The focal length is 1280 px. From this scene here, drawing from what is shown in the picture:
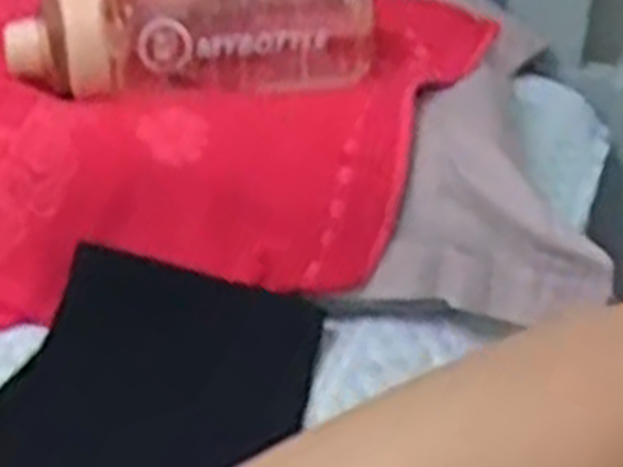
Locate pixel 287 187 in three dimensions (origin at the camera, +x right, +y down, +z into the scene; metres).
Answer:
(-0.014, -0.026, 0.736)

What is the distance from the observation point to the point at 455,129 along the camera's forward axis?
732mm

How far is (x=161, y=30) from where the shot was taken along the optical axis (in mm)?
775

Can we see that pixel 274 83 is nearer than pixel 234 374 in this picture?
No

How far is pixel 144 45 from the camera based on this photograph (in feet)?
2.571

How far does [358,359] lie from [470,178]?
0.123m

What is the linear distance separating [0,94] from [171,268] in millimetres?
153

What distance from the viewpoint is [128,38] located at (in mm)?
784

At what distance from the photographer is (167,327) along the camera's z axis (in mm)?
726

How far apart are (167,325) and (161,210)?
6.8 cm

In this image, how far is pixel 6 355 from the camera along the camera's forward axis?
75.3 cm

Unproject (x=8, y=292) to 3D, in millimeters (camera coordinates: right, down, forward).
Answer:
(-179, 35, 756)

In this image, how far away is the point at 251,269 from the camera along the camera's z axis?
747 millimetres

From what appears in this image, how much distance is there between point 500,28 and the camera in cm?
89.5

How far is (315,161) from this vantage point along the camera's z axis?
740 millimetres

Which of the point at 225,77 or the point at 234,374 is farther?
the point at 225,77

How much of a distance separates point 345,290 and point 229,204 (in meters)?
0.084

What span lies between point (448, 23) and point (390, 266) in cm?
21.7

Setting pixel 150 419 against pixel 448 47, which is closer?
pixel 150 419

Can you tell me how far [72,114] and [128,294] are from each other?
115 millimetres

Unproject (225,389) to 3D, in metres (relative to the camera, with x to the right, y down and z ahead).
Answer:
(-0.049, 0.089, 0.725)
